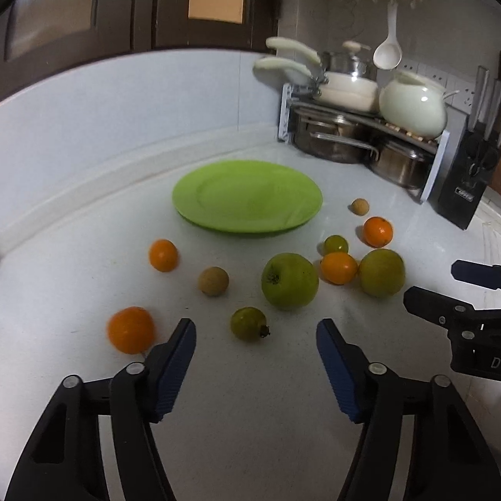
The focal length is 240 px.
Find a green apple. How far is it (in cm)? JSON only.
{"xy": [290, 281], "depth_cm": 19.0}
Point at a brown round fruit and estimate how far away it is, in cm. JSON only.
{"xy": [213, 281], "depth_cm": 21.3}
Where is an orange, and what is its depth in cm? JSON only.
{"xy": [130, 330], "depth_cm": 15.5}
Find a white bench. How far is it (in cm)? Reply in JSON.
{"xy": [259, 405], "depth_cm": 15.3}
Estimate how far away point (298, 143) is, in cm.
54.5
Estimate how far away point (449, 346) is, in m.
0.180
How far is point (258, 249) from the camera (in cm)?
27.6
